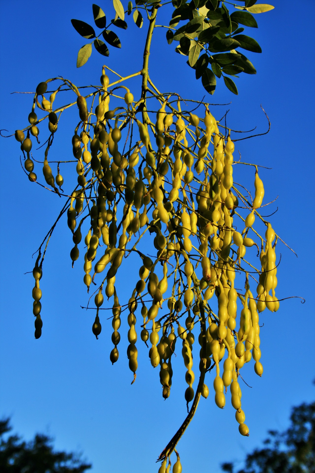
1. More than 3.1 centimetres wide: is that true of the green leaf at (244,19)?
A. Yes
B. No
B
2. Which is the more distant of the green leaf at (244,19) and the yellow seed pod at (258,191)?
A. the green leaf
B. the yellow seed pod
A
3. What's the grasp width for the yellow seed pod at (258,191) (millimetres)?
9 millimetres.
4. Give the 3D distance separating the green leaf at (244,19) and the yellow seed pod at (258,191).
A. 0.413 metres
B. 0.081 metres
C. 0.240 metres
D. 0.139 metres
C
